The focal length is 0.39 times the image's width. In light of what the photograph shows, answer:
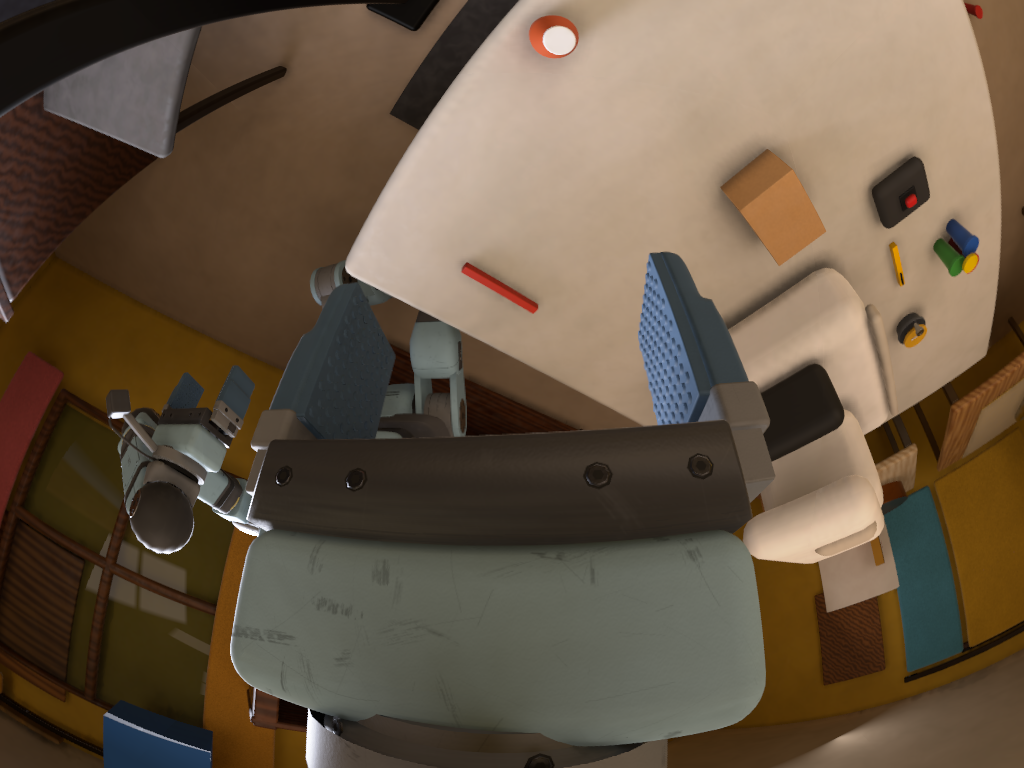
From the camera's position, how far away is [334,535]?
0.209 ft

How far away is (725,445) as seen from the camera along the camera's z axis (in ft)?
0.203

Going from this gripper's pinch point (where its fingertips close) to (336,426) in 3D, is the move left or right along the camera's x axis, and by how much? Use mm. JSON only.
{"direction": "left", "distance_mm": 47}

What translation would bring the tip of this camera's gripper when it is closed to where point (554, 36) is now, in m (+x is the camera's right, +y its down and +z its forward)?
(0.046, -0.331, 0.166)

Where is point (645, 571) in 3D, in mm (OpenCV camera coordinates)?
(20, 27, 51)

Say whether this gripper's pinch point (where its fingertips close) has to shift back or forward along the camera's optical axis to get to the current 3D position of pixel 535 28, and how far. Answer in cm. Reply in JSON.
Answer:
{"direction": "forward", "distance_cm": 20.2}

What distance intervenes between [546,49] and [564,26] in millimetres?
36

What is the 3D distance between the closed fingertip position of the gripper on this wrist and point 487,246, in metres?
0.628

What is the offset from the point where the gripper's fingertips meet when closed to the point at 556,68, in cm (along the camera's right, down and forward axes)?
(6.6, -43.0, 31.5)

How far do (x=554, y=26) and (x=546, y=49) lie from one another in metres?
0.051

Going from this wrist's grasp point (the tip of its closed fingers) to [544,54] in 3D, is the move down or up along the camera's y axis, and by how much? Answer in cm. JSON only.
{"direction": "up", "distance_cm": 37.1}

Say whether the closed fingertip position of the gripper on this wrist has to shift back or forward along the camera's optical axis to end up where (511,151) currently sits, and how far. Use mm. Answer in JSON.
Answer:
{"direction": "forward", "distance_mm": 430}

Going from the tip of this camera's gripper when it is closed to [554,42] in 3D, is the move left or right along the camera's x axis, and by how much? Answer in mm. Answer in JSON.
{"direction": "right", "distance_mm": 46}

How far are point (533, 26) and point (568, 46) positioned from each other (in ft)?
0.290

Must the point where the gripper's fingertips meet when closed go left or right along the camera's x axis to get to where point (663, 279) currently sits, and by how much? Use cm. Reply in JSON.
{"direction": "right", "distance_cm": 4.3}

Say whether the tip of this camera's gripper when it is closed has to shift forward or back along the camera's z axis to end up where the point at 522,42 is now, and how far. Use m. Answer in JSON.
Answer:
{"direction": "forward", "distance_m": 0.284}

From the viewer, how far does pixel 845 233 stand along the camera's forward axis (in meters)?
0.593

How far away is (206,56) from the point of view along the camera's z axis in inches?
30.46

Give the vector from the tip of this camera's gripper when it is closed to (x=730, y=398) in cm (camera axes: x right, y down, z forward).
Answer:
(4.7, 2.8, -5.6)

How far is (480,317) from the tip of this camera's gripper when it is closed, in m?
0.743
